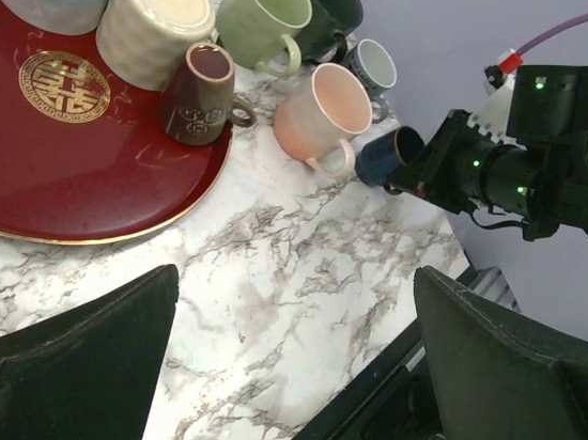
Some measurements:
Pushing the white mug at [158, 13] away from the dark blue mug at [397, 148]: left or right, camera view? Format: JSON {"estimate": "left"}
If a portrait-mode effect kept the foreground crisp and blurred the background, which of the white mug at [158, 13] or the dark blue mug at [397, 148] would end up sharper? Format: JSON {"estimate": "the white mug"}
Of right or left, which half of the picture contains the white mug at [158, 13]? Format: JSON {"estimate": "left"}
